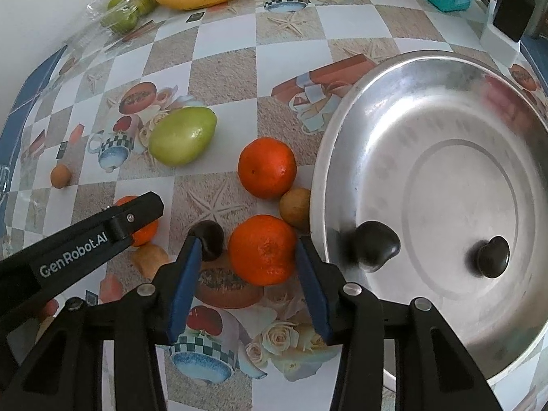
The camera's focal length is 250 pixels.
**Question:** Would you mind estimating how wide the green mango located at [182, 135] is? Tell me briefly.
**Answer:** It measures about 5.3 cm.

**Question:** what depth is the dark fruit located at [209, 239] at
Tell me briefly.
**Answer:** Looks like 14.6 cm.

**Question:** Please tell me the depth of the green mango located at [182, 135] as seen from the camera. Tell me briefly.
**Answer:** Roughly 16.4 cm from the viewpoint.

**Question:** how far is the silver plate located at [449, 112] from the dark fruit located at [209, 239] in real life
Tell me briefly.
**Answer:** approx 20.3 cm

